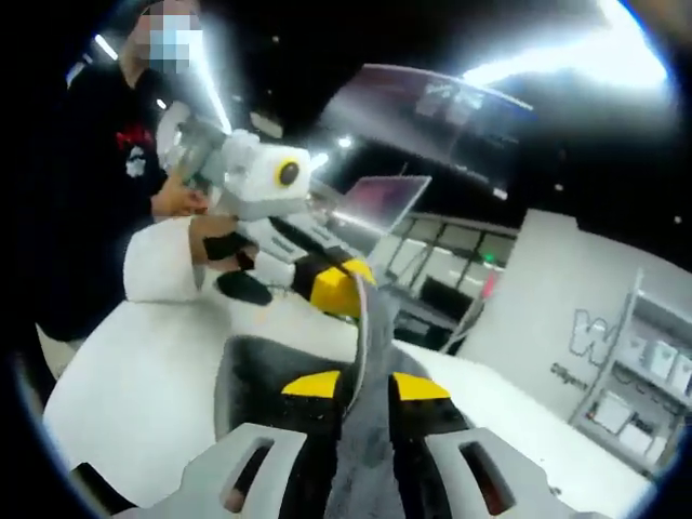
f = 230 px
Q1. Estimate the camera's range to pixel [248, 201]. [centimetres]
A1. About 16.0 cm

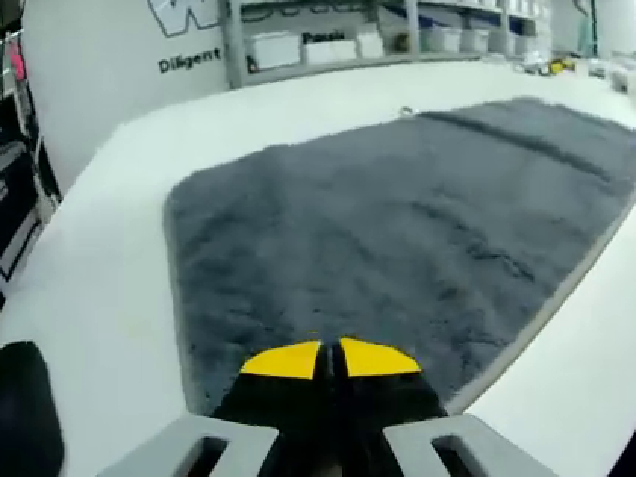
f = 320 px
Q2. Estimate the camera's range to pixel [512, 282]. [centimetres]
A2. About 15.8 cm

